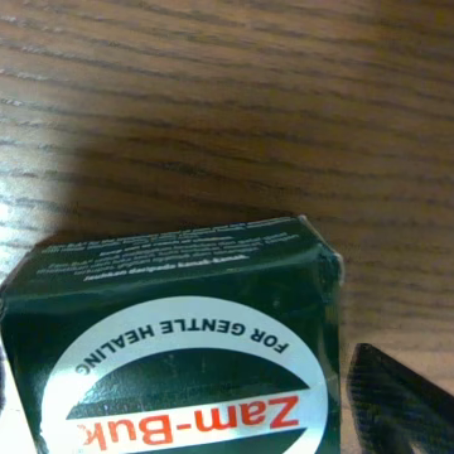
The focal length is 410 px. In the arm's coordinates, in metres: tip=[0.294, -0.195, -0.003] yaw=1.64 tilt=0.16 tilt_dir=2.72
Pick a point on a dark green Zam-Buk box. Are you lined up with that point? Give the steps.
Dark green Zam-Buk box: pixel (169, 328)
Going straight down, the gripper lands at: (174, 375)
Offset right in the image: about -0.002 m
Offset up in the image: about 0.024 m
Image right, in the arm's axes = (cos(yaw), sin(yaw)) = (cos(1.64), sin(1.64)) = (-0.069, 0.998)
Image up, in the arm's axes = (-sin(yaw), cos(yaw)) = (-0.998, -0.069)
Move = offset right * image right + offset up * image up = -0.002 * (-0.069, 0.998) + 0.024 * (-0.998, -0.069) = (-0.024, -0.004) m
Target = tip + move = (0.294, -0.195) + (-0.024, -0.004) = (0.270, -0.199) m
Length of the move = sqrt((-0.024)^2 + (-0.004)^2) = 0.024 m
Lined up (within 0.02 m)? 0.024 >= 0.02, so no
